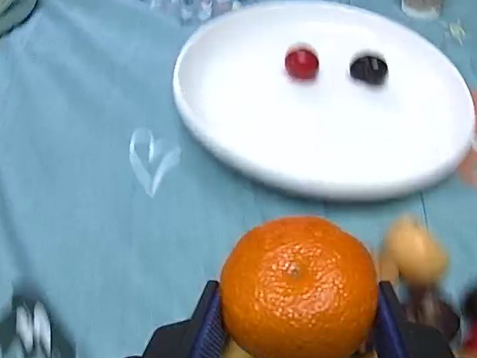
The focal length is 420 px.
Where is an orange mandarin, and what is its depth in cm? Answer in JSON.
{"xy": [299, 293], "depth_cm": 10.1}
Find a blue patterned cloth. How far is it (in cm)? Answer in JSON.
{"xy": [25, 160], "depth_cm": 28.5}
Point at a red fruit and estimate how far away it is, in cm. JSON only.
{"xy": [302, 63], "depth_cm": 35.7}
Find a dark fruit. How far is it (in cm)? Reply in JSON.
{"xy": [369, 69], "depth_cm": 36.3}
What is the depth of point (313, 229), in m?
0.11
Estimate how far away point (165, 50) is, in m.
0.39
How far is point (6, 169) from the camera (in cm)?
27.7
